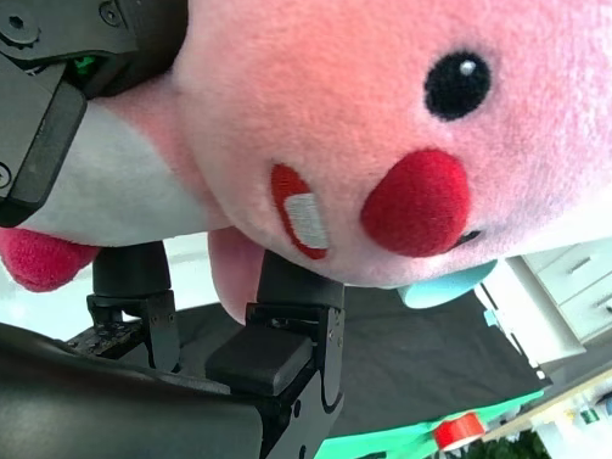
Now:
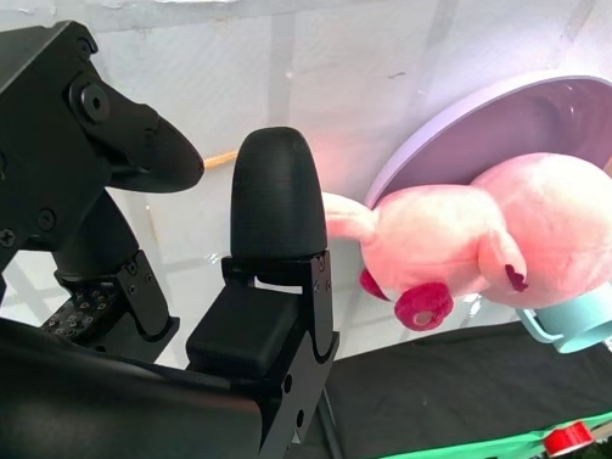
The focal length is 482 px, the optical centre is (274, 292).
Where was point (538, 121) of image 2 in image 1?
out of view
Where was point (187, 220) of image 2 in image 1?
out of view
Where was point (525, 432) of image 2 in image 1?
[411, 424]
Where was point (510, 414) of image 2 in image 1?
[397, 403]
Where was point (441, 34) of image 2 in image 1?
out of view
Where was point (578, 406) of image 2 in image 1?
[470, 395]
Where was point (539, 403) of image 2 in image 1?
[429, 392]
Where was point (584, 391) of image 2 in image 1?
[478, 379]
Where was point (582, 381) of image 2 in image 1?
[476, 369]
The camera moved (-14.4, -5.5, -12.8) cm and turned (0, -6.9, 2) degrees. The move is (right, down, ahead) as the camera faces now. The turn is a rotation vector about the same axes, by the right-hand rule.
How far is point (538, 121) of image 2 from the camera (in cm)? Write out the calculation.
In image 1: out of view, so can't triangulate
Depth ≈ 31.0 cm
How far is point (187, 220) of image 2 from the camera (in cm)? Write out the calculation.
In image 1: out of view, so can't triangulate
Depth ≈ 31.2 cm
